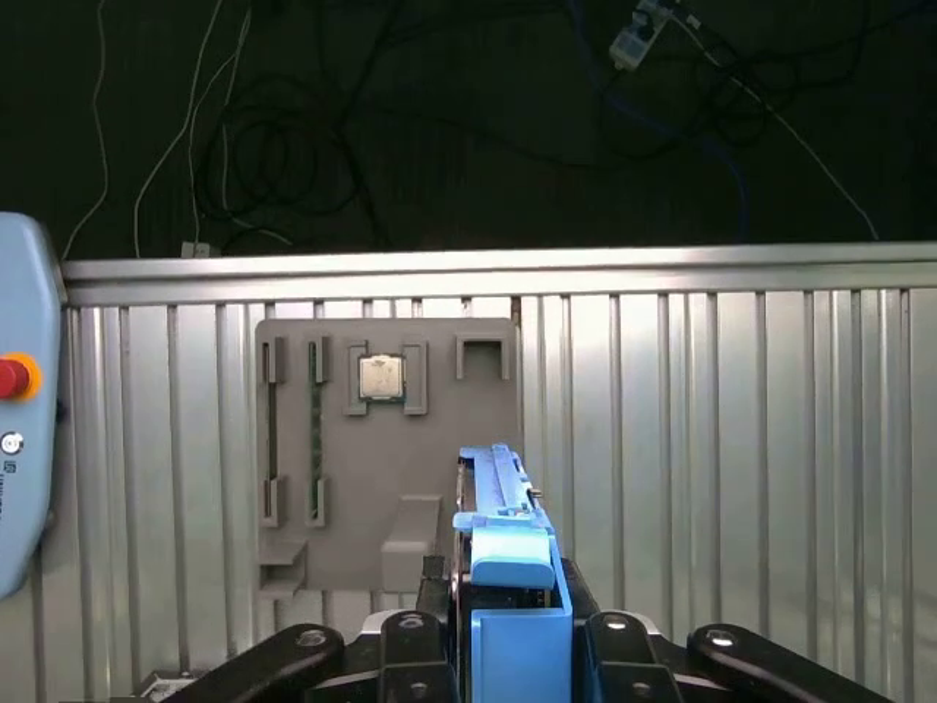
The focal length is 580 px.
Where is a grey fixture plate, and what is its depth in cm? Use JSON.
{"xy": [439, 463], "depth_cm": 46.1}
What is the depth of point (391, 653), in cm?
9.7
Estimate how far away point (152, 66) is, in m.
1.31
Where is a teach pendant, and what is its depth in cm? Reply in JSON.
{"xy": [24, 425], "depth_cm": 43.3}
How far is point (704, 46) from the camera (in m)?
1.30
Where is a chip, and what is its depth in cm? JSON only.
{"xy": [384, 378], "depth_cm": 44.8}
